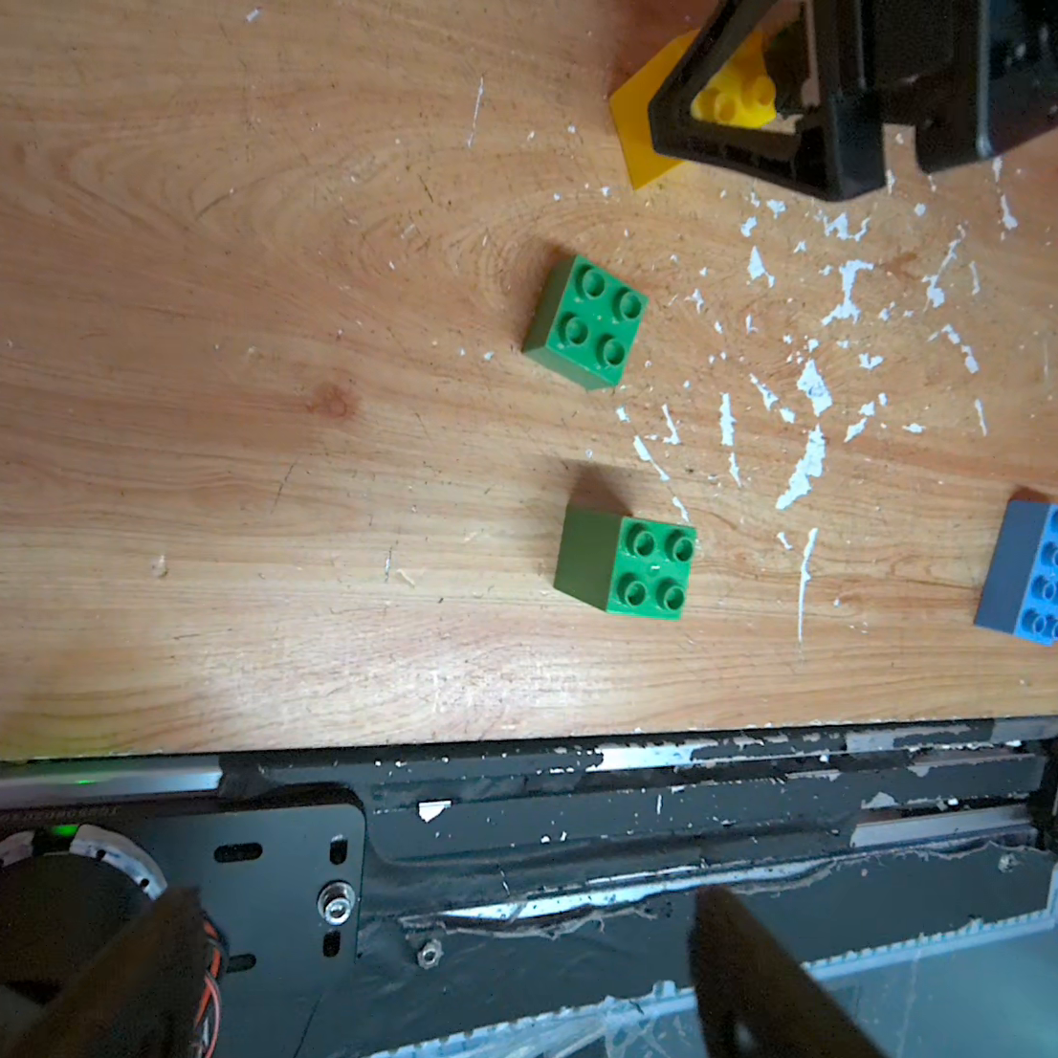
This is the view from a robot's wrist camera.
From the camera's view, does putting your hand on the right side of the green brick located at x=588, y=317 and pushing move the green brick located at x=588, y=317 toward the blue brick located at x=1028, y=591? No
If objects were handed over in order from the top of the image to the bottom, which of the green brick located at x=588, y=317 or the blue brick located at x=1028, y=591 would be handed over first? The green brick
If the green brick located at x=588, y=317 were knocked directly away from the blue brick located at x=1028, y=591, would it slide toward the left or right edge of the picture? Left
